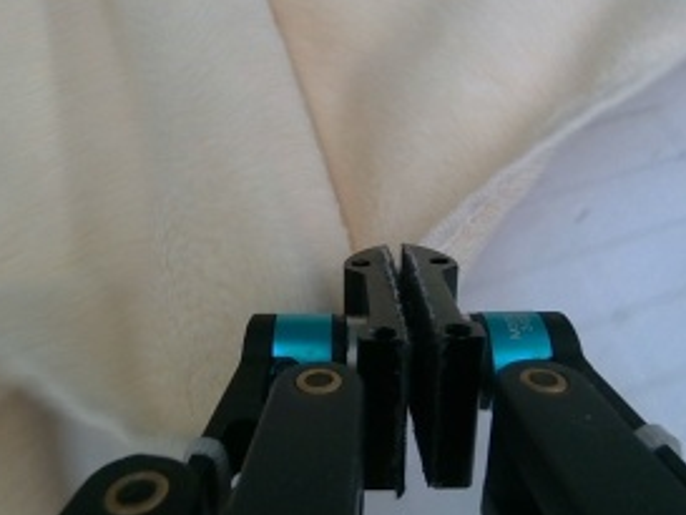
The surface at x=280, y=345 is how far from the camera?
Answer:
3.6 inches
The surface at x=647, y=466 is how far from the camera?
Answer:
2.3 inches
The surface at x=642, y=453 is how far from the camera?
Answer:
2.4 inches
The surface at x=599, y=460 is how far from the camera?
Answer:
2.4 inches
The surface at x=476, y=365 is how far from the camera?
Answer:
3.4 inches
